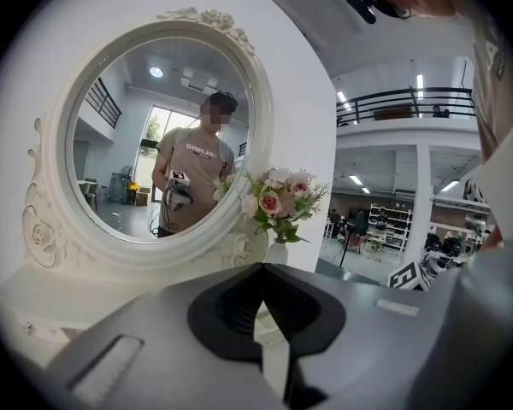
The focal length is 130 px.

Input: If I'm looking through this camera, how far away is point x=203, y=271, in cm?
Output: around 29.0 cm
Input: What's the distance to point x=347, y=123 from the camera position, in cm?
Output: around 224.5 cm
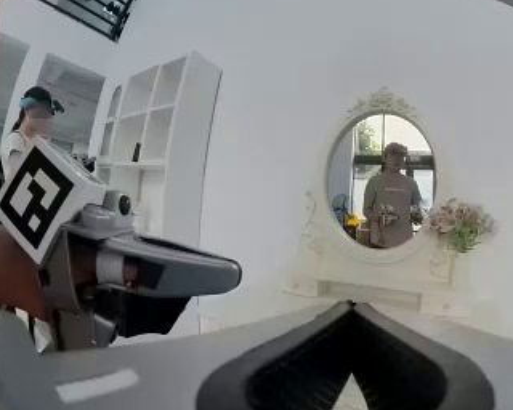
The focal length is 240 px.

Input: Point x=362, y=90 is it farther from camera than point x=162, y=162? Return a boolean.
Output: false
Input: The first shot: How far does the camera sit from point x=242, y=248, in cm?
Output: around 31.9 cm
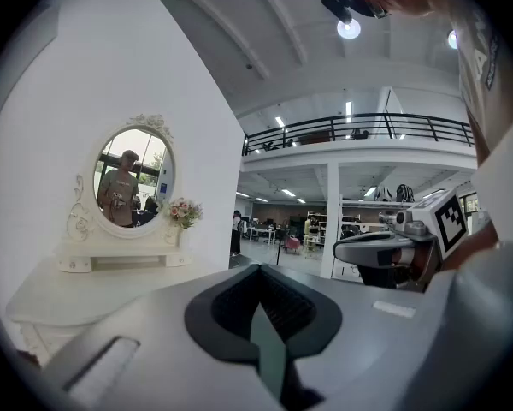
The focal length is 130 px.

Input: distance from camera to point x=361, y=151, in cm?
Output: around 211.0 cm
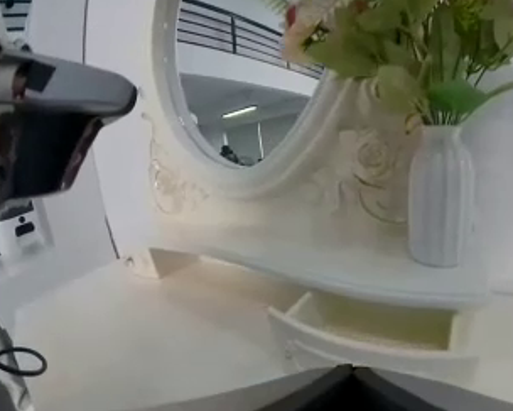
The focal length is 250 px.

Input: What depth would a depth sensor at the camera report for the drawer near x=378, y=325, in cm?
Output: around 20.6 cm
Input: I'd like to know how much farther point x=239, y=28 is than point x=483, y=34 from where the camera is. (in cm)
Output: around 376.7 cm
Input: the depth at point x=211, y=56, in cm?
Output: around 390.6 cm
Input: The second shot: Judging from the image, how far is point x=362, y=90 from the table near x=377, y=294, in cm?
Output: around 85.1 cm
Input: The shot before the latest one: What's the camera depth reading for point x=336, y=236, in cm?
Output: around 219.3 cm
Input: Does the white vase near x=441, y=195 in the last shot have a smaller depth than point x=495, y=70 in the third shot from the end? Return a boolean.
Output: true
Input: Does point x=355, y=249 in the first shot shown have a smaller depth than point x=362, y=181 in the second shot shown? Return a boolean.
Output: false
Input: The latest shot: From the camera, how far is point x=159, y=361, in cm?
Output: around 29.6 cm
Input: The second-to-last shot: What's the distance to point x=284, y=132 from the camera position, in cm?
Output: around 324.1 cm
